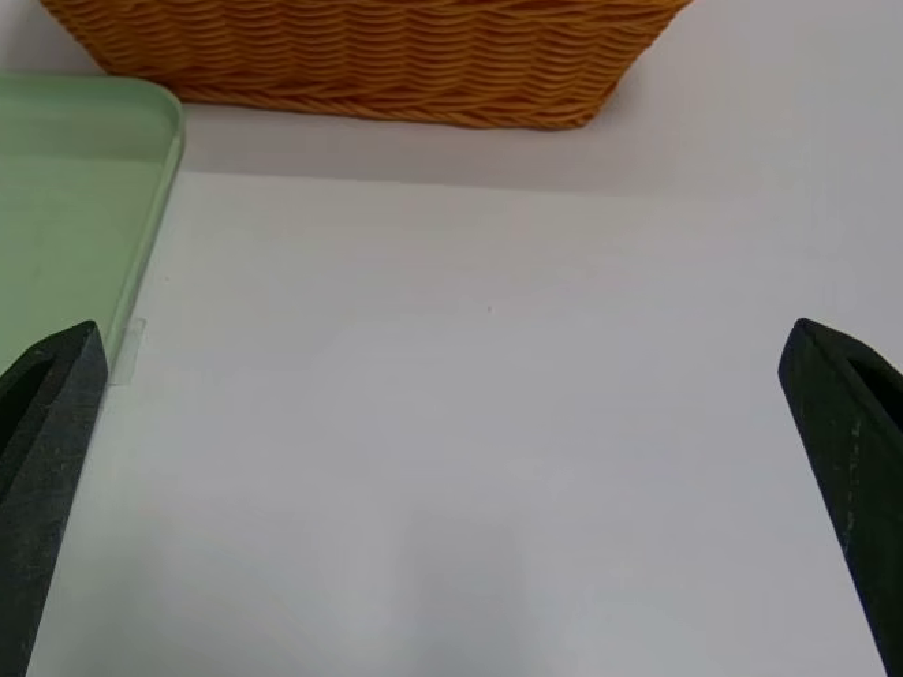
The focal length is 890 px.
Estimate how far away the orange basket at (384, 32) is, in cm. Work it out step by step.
True size ≈ 24.3 cm
Opposite edges: (48, 10), (678, 10)
Size in pixels = 678 - 48 = 630 px
Distance from the camera = focal length * true size / size in pixels = 890 * 24.3 / 630 = 34.3 cm
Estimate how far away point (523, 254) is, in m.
0.350
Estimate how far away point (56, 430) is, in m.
0.110
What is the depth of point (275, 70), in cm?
37.8
